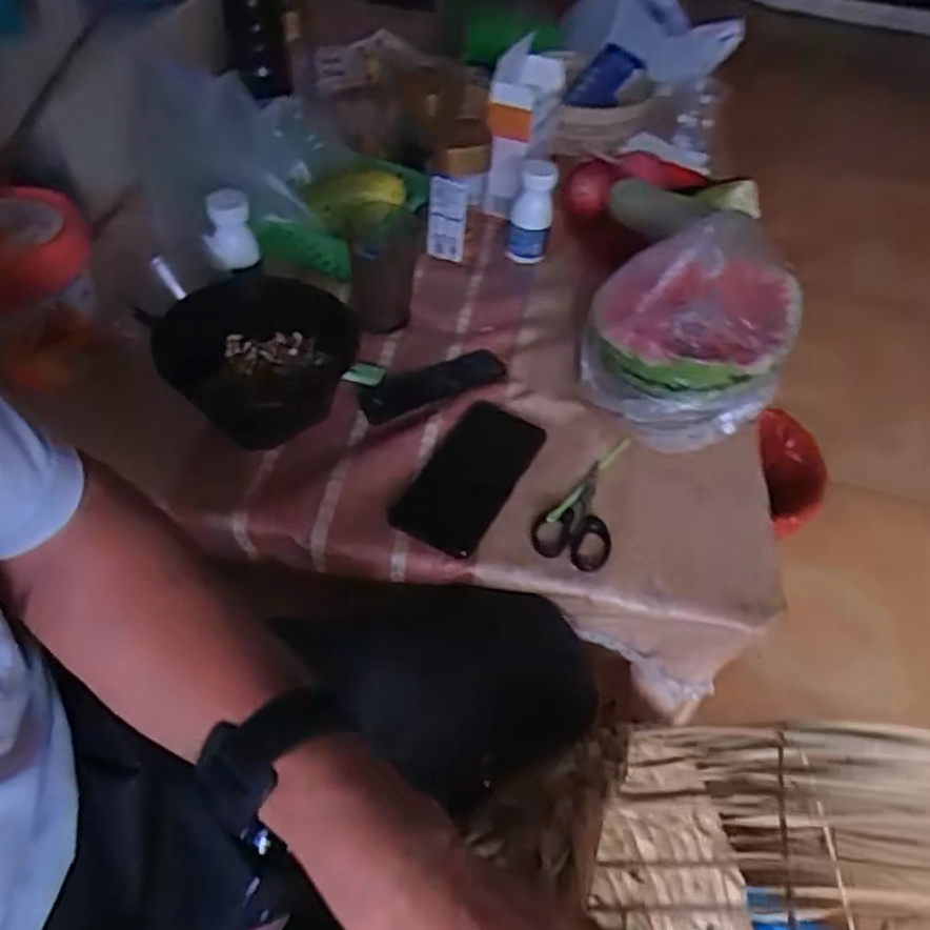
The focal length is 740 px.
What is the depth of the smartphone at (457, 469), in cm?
65.7
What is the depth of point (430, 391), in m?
0.71
